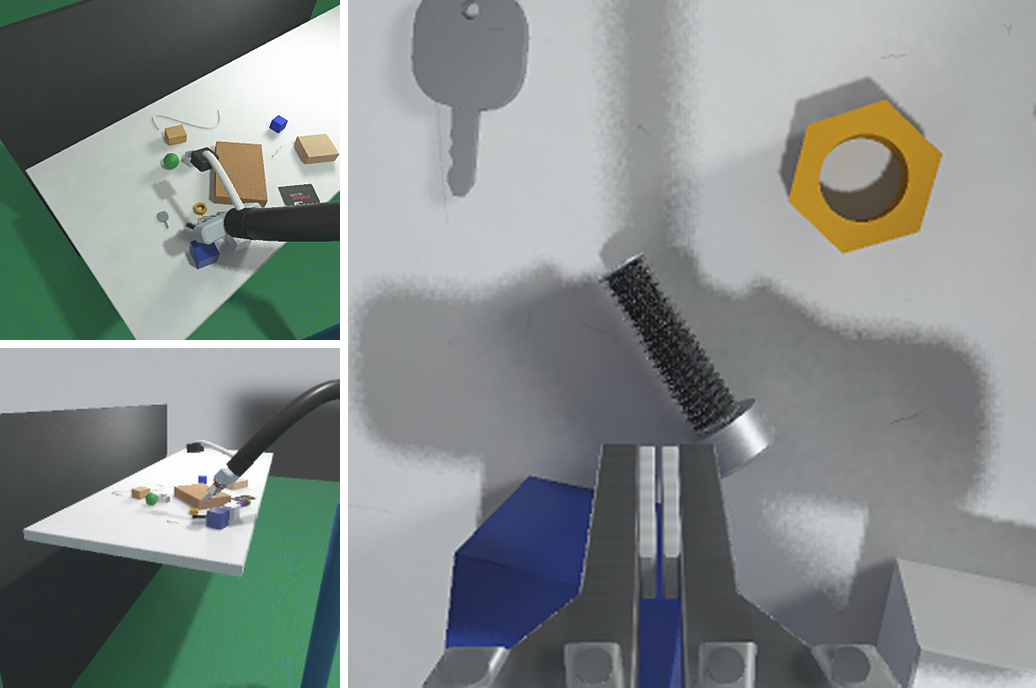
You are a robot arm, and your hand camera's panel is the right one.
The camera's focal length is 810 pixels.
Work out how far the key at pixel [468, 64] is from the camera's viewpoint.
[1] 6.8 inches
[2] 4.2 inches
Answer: 1
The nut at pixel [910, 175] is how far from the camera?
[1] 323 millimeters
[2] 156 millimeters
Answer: 2
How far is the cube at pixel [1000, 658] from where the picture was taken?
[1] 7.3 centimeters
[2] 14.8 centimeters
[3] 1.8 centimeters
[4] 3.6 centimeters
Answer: 2
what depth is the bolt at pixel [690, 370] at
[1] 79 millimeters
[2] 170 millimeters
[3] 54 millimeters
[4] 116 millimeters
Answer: 2
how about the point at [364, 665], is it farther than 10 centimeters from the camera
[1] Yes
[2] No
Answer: 1
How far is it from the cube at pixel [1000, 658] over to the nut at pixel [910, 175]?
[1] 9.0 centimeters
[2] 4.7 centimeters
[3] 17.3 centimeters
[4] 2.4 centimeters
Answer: 1
